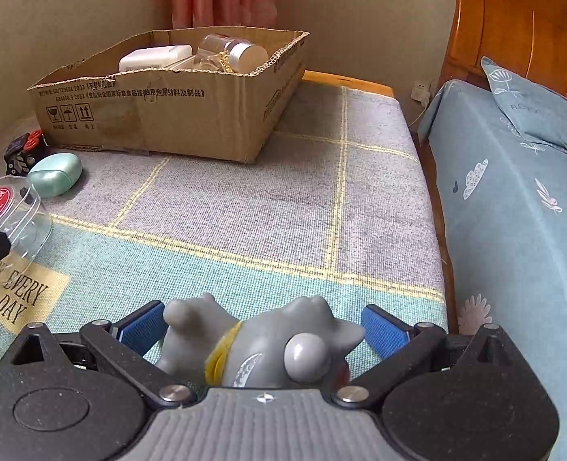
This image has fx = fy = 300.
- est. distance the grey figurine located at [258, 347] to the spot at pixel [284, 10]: 139 centimeters.
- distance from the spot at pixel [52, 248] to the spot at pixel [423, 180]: 30 centimeters.
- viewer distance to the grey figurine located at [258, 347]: 10 centimeters.
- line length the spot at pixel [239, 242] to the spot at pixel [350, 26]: 129 centimeters.
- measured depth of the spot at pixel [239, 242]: 18 centimeters.
